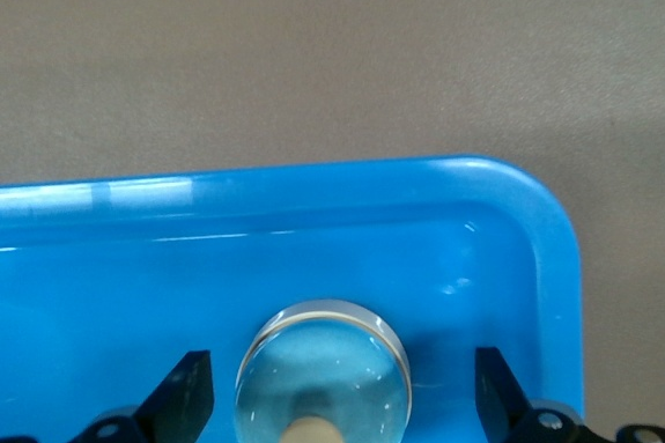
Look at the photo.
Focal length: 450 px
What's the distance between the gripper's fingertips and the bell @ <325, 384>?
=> About 0.026 metres
